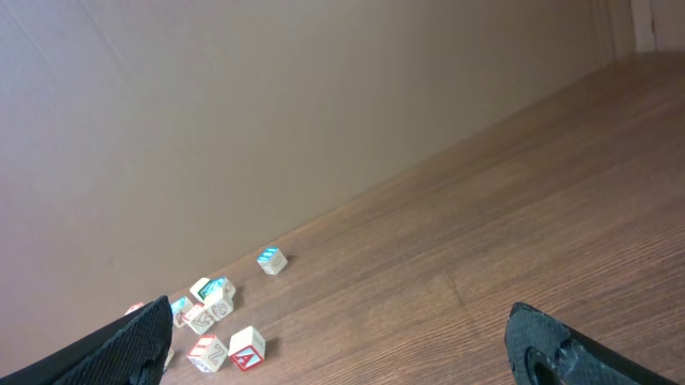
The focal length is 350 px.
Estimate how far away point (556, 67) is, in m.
0.588
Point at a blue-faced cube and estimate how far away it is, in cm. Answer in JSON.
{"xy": [272, 261], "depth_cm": 54.0}
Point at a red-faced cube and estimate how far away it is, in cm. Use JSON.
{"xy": [248, 343], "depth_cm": 37.7}
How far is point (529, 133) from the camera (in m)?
0.528
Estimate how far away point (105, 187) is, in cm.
59.6
